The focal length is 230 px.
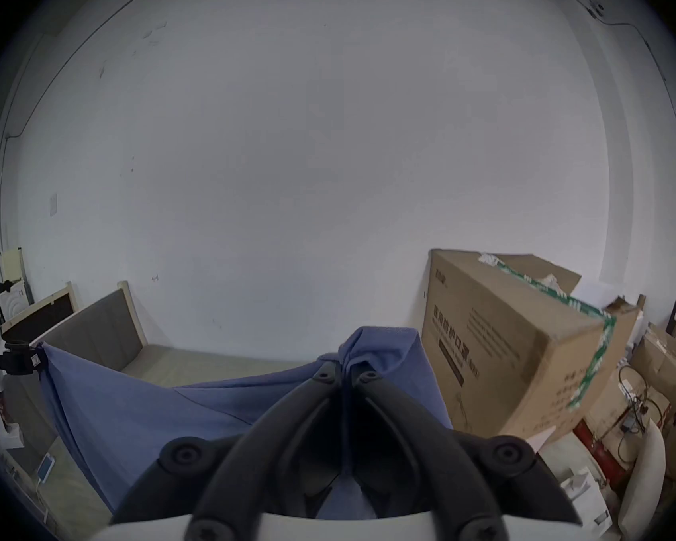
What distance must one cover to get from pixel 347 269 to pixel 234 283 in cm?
46.5

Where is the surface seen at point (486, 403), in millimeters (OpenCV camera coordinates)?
(344, 311, 392)

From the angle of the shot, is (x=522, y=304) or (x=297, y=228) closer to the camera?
(x=522, y=304)

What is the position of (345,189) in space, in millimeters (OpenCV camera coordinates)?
(27, -287, 763)

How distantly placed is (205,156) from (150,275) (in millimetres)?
640

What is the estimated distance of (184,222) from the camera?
801mm

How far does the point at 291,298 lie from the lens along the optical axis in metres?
0.887

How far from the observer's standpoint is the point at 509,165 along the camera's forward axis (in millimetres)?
695

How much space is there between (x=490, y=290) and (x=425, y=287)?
1.404 ft

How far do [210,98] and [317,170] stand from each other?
57.6cm

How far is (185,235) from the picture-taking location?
2.680 feet

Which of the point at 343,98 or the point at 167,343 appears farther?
the point at 167,343

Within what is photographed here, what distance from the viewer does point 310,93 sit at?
657mm

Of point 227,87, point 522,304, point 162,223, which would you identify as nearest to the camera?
point 522,304

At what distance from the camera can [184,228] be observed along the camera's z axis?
2.652ft

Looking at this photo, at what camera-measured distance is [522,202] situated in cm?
73.4

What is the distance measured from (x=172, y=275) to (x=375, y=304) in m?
0.925

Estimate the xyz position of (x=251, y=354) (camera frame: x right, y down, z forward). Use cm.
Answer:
(-40.8, 39.7, 97.5)

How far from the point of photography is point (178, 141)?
69.8 cm

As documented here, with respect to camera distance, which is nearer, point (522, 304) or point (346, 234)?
point (522, 304)

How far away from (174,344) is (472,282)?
137.5 centimetres

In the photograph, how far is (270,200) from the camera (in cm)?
77.8

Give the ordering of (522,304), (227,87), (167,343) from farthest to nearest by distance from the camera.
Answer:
(167,343)
(227,87)
(522,304)
